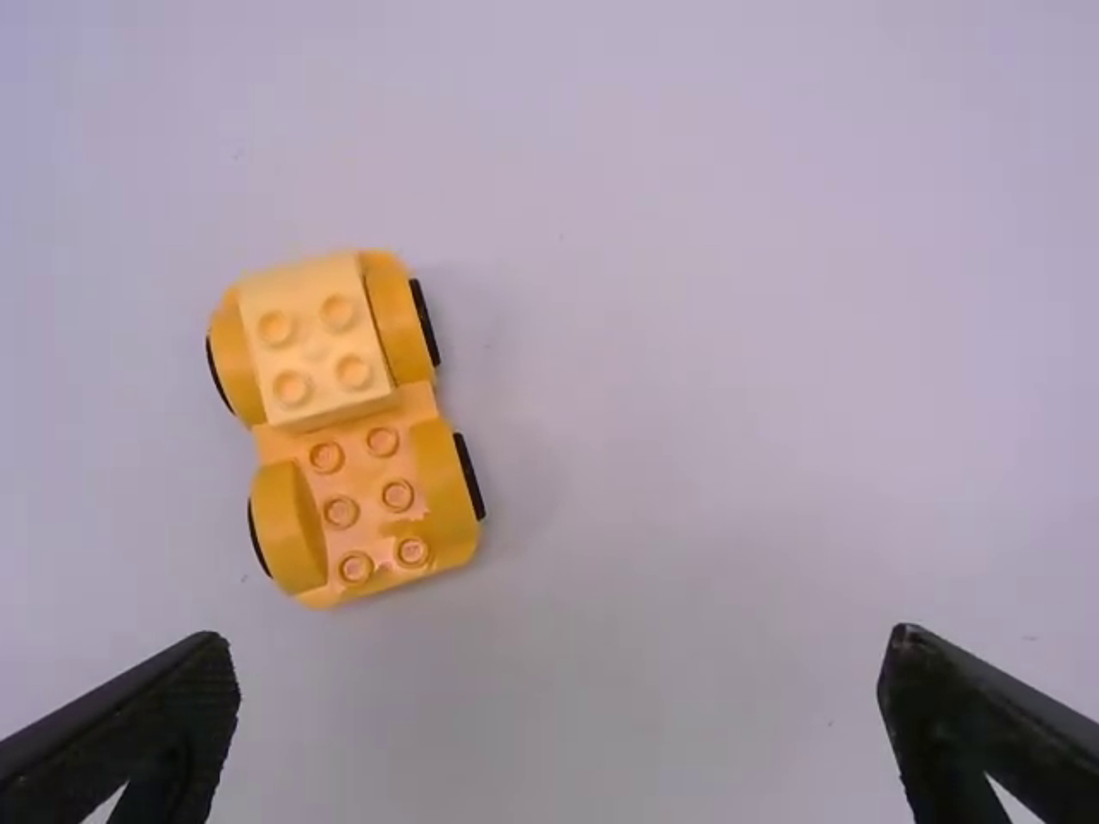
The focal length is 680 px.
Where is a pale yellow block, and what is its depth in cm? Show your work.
Position in the image: (311, 333)
Endpoints: (295, 266), (335, 420)
Span in pixels = √((335 - 295)² + (420 - 266)²) = 159 px
Actual span ≈ 4.2 cm
Distance from the camera = focal length · actual span / span in pixels = 680 · 4.2 / 159 = 18.0 cm
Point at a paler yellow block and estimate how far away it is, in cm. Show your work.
Position in the image: (364, 502)
Endpoints: (293, 266), (386, 587)
Span in pixels = √((386 - 293)² + (587 - 266)²) = 334 px
Actual span ≈ 9.0 cm
Distance from the camera = focal length · actual span / span in pixels = 680 · 9.0 / 334 = 18.3 cm
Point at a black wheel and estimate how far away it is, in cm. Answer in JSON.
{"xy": [459, 442], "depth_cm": 18.7}
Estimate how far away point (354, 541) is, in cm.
18.5
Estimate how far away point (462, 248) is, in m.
0.222
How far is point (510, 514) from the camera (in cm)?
21.1
